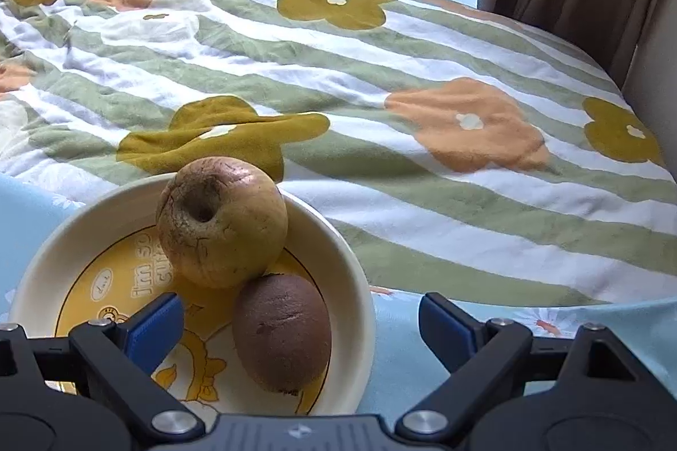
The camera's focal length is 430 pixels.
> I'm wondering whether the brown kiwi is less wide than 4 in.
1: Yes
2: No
1
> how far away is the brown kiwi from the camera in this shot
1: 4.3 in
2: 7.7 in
2
